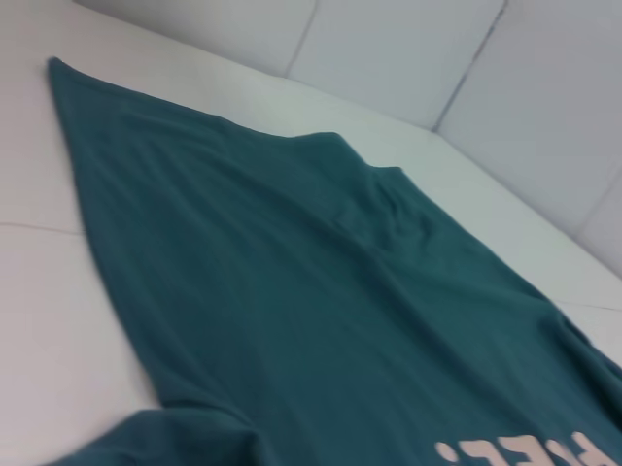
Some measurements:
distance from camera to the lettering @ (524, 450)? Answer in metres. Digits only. 0.385
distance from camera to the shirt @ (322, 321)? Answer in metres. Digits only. 0.404
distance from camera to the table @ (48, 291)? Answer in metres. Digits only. 0.315
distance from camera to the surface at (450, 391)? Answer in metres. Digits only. 0.405
